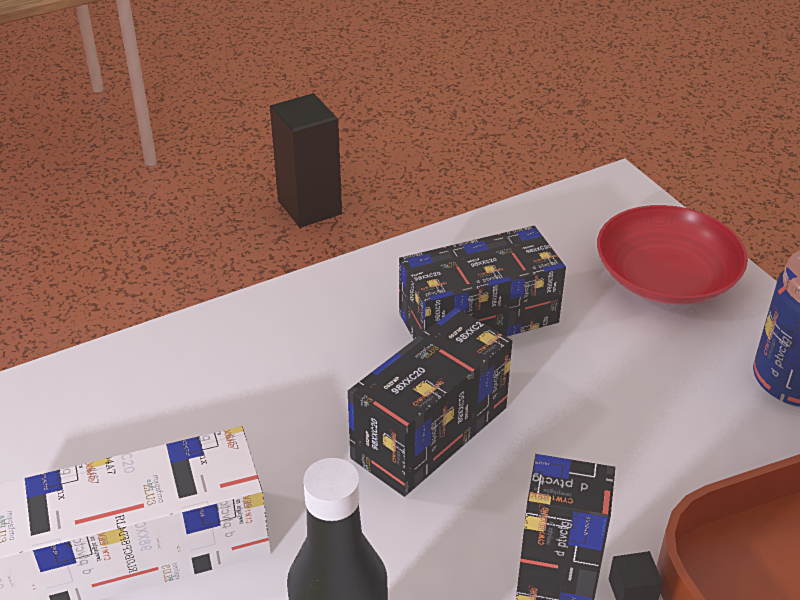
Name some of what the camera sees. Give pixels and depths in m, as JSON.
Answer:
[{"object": "bowl", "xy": [671, 254], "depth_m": 1.121}]

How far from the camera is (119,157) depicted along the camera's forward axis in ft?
8.83

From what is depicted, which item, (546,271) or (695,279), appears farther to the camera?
(695,279)

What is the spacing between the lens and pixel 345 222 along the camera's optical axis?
8.214 ft

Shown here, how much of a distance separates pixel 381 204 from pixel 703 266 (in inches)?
58.94

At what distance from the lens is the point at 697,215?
112.3cm

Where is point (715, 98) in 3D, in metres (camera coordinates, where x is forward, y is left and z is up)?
(2.893, -0.803, 0.513)

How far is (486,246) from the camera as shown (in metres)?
1.03

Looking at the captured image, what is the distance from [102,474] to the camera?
819mm

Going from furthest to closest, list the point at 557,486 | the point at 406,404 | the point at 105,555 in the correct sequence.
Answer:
the point at 406,404, the point at 105,555, the point at 557,486

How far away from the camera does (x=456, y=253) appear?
1.02 metres

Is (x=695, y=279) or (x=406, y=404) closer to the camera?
(x=406, y=404)

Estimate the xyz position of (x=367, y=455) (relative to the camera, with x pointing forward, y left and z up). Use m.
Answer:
(0.905, 0.026, -0.124)

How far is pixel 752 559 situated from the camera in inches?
33.50

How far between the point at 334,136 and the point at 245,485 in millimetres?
1639

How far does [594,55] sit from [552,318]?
2.16 meters

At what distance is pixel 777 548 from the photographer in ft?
2.82

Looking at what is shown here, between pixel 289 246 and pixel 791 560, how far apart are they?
1.70 meters
